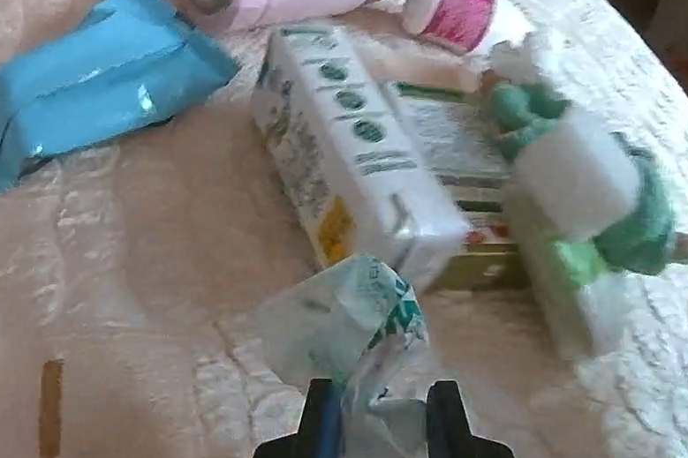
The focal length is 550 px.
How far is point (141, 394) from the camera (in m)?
0.161
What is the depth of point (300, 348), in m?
0.133
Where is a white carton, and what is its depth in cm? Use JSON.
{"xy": [356, 179], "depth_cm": 17.6}
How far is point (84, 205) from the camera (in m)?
0.192
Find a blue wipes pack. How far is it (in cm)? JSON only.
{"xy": [131, 64], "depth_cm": 21.3}
